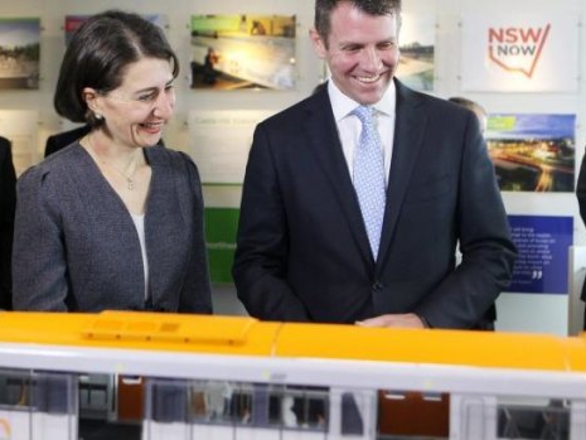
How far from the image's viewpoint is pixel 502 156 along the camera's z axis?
5.24 metres

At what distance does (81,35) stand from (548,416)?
126cm

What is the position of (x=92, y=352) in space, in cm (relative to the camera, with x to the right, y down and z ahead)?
(-27, 18, 132)

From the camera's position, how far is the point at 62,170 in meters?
2.01

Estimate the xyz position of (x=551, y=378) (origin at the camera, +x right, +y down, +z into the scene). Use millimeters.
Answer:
(327, 201, 1242)

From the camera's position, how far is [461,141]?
219 centimetres

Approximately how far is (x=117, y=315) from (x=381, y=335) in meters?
0.38

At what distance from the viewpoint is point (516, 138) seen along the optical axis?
522 cm

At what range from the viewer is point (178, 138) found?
5.43m

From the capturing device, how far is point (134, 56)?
6.52ft

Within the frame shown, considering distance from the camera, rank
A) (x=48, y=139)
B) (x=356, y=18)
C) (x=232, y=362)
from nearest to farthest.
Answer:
(x=232, y=362)
(x=356, y=18)
(x=48, y=139)

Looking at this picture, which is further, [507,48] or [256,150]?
[507,48]

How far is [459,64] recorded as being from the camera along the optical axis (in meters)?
5.28

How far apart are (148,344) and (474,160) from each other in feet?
3.59

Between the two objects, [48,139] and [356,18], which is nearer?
[356,18]

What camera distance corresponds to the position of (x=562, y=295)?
526cm

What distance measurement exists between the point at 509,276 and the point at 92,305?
928 mm

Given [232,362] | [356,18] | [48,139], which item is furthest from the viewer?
[48,139]

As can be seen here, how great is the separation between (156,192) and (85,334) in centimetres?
75

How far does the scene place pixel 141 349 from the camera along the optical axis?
1.32 meters

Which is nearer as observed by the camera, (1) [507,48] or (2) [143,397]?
(2) [143,397]

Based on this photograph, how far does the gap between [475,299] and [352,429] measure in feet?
3.00

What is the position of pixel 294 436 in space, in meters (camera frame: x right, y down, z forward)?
(0.00, 0.28, 1.25)
